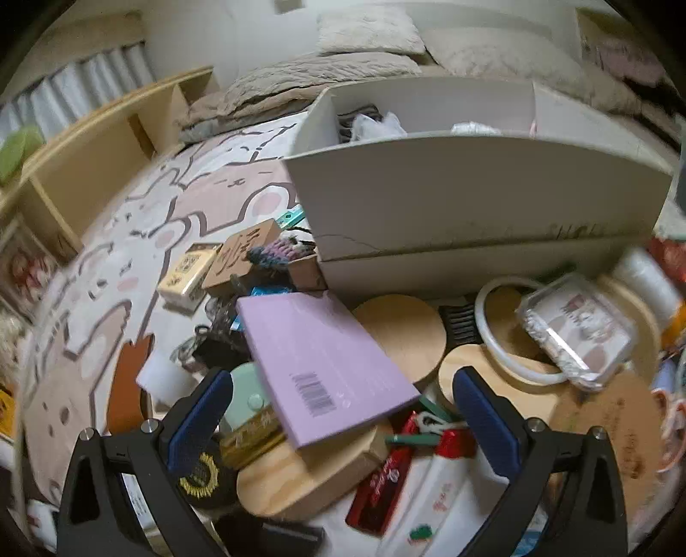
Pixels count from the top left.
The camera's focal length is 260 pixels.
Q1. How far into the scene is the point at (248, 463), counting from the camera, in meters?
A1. 0.114

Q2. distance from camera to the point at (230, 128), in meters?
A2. 0.696

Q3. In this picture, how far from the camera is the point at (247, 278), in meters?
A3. 0.186

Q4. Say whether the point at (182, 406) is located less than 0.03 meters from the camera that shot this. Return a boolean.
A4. false

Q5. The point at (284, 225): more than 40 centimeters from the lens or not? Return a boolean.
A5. false

